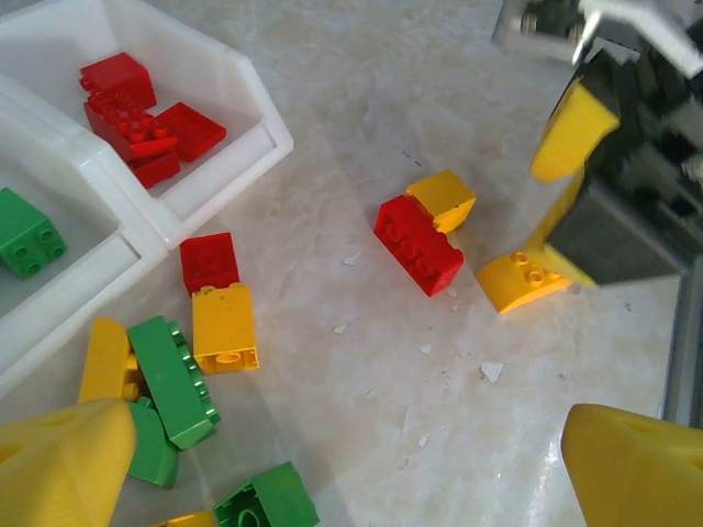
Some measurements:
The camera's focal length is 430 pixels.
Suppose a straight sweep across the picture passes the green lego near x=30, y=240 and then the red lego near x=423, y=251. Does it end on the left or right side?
right
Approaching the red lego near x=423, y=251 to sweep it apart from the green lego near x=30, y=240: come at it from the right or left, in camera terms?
left
